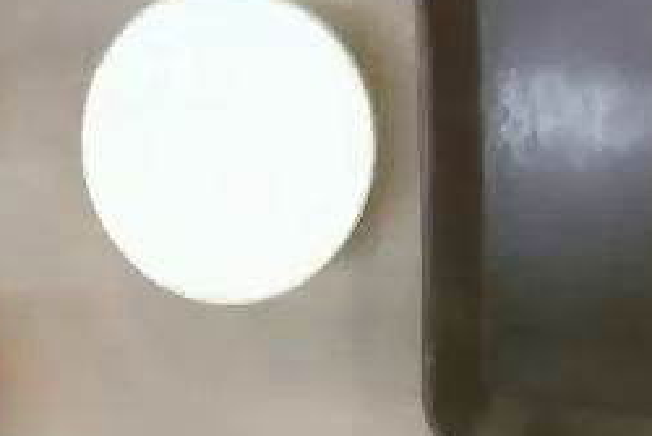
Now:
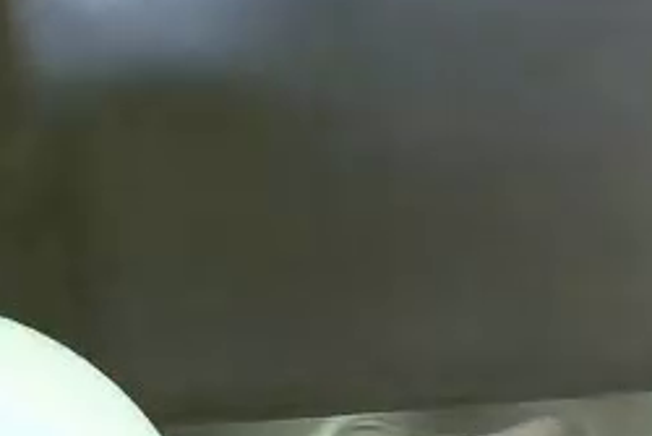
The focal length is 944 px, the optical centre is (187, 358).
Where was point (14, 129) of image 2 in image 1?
[473, 138]
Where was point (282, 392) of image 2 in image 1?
[648, 396]
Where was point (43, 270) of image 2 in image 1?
[476, 257]
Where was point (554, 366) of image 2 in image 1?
out of view
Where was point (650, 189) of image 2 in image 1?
out of view
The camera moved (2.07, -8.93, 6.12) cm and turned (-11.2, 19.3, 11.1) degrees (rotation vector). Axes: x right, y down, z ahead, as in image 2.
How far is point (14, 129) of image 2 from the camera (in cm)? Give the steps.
Same point in image 1: (473, 138)
Lens distortion: too large to triangulate
Depth by eye ≈ 26.4 cm
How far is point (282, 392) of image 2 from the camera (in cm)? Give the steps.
Same point in image 1: (648, 396)
Lens distortion: too large to triangulate
Depth by eye ≈ 30.8 cm
